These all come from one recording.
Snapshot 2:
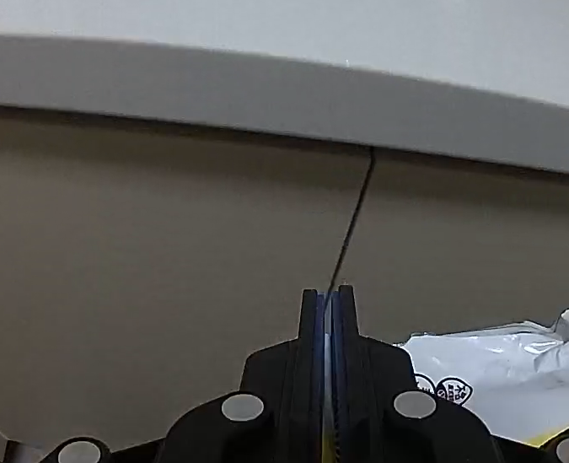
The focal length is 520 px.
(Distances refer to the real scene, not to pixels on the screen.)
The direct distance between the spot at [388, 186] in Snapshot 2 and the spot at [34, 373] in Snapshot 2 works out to forty-two centimetres.
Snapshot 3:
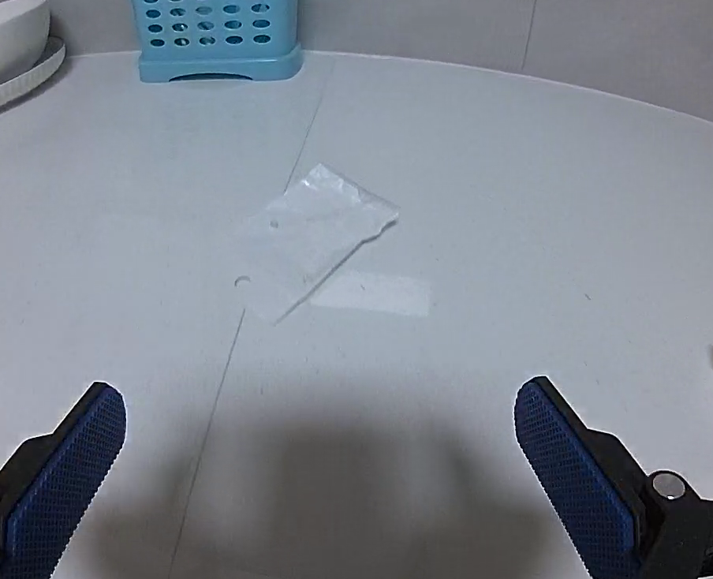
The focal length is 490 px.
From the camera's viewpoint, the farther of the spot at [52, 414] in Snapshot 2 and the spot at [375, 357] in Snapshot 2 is the spot at [52, 414] in Snapshot 2.
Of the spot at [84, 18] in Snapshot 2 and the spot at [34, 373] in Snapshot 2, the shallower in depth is the spot at [84, 18] in Snapshot 2.
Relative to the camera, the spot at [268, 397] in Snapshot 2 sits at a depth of nine centimetres.
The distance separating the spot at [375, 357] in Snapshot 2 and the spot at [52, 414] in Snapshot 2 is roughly sixty-two centimetres.
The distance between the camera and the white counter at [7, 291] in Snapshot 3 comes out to twenty-one centimetres.
